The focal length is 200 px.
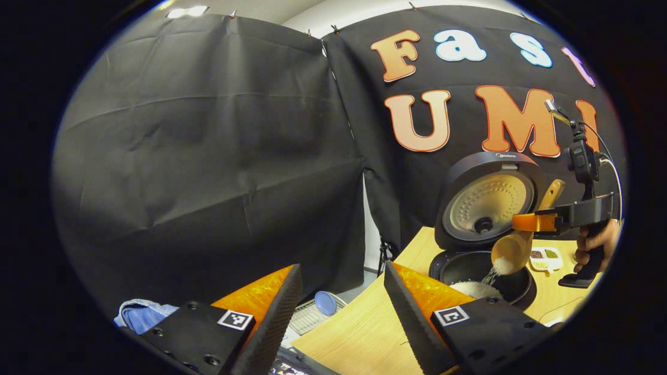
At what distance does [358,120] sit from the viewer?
1.008 m

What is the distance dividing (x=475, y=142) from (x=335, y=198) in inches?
28.04

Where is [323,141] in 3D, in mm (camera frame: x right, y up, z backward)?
(-46, 248, -881)

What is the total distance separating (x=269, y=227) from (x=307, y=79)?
789 mm

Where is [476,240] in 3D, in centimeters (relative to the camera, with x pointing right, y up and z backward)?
(34.2, -14.6, -35.3)

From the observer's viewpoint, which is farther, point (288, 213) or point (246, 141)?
point (288, 213)

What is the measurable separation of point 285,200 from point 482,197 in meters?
0.609

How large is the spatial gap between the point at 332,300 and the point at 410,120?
128.4 centimetres

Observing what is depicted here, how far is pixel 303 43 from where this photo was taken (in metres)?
0.788

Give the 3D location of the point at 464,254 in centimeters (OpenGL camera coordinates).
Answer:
(30.9, -18.1, -35.2)

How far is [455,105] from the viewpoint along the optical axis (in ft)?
2.028

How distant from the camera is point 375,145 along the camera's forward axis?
103.0 centimetres

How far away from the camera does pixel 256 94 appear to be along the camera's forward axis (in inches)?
22.84

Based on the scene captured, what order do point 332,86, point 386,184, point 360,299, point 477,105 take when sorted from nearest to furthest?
point 360,299 → point 477,105 → point 332,86 → point 386,184

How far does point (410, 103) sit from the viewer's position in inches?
30.82

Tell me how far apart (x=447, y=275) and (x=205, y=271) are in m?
0.674

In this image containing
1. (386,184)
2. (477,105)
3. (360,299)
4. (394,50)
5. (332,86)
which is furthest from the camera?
(386,184)

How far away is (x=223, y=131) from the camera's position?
1.622 feet

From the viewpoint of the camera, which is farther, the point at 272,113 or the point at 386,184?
the point at 386,184

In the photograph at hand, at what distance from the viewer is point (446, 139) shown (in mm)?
712

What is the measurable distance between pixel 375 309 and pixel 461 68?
3.414 ft

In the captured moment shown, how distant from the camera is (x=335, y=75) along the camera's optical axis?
0.965 meters

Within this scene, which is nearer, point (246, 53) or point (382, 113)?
point (246, 53)
